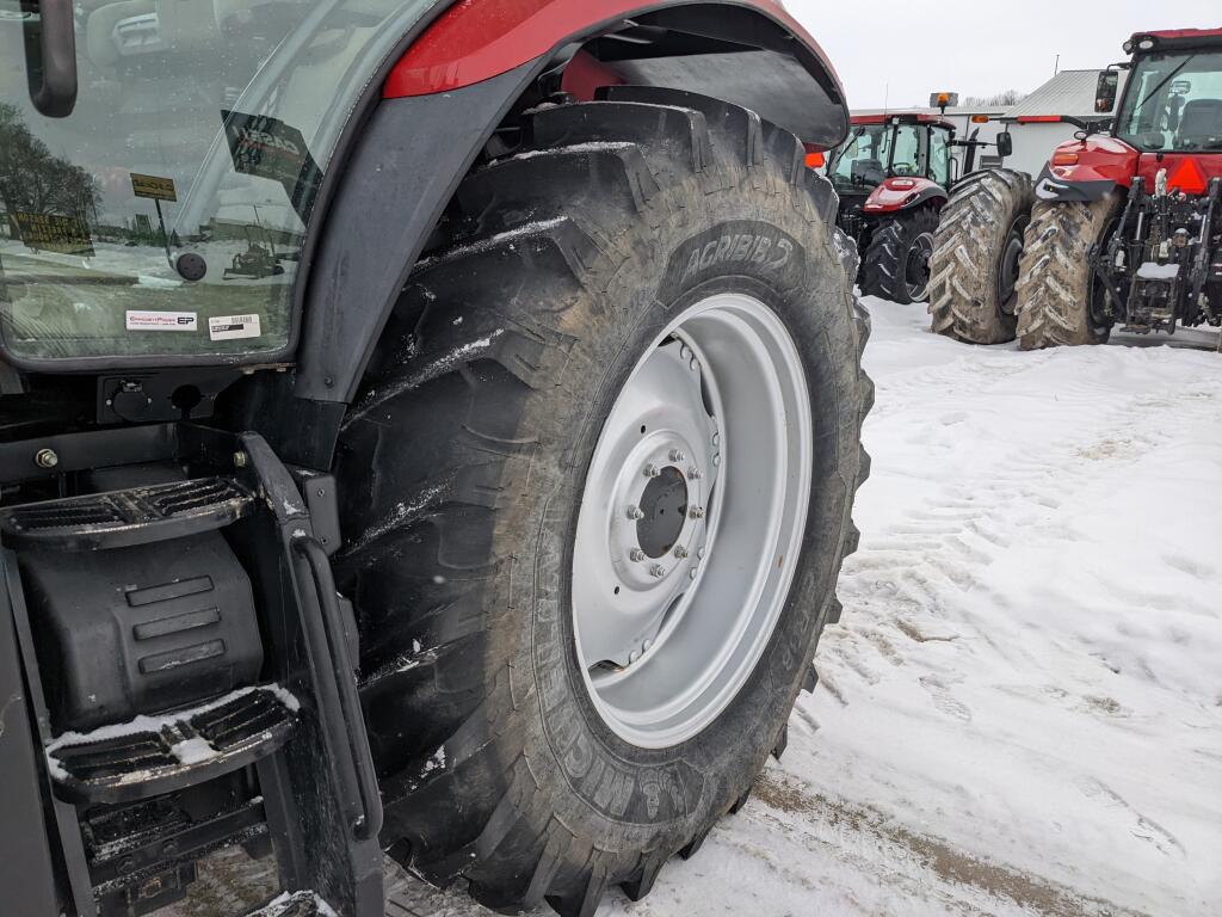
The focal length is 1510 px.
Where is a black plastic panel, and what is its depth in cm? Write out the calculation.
Pixel: (141, 627)
Opposite edges: (38, 642), (253, 613)
Size in the image = sqrt((253 - 38)**2 + (642 - 613)**2) = 217 px
Actual size ~ 35.1 cm
Depth = focal length * actual size / size in the image = 1510 * 35.1 / 217 = 244.2 cm
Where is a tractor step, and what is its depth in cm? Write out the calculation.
Pixel: (171, 746)
Opposite edges: (54, 777), (296, 714)
Size in the image = sqrt((296 - 54)**2 + (777 - 714)**2) = 250 px
Actual size ~ 40.1 cm
Depth = focal length * actual size / size in the image = 1510 * 40.1 / 250 = 242.2 cm
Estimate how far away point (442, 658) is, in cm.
253.6
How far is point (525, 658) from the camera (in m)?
2.58
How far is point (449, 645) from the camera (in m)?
2.54
